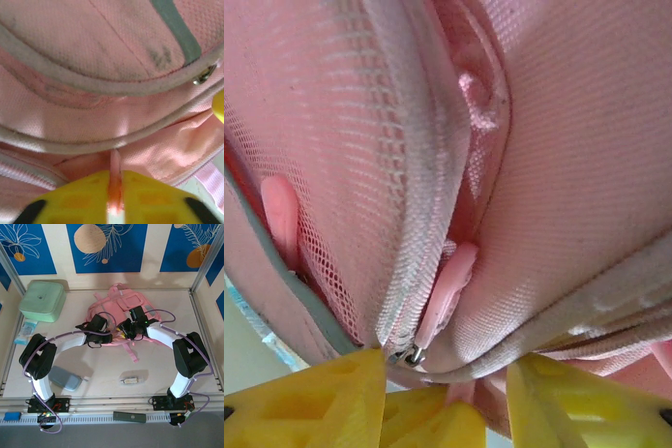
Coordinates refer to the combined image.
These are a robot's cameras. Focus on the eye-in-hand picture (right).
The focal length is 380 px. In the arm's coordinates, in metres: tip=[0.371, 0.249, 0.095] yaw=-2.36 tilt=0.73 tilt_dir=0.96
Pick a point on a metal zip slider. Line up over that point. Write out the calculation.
Metal zip slider: at (413, 357)
Spot straight below the gripper: (453, 361)
Error right in the image ≈ -0.011 m
Error up in the image ≈ -0.004 m
Image right, in the arm's axes = (cos(yaw), sin(yaw)) = (cos(-2.36), sin(-2.36)) = (-0.710, -0.704)
Image up, in the arm's axes = (-sin(yaw), cos(yaw)) = (0.704, -0.710)
Move = error right × image right + error up × image up = -0.011 × (-0.710, -0.704) + (-0.004) × (0.704, -0.710) = (0.005, 0.011) m
New position = tip + move = (0.371, 0.249) + (0.005, 0.011) = (0.376, 0.260) m
Distance to move = √(0.005² + 0.011²) = 0.012 m
Already lined up (within 0.02 m)? 0.012 < 0.02, so yes
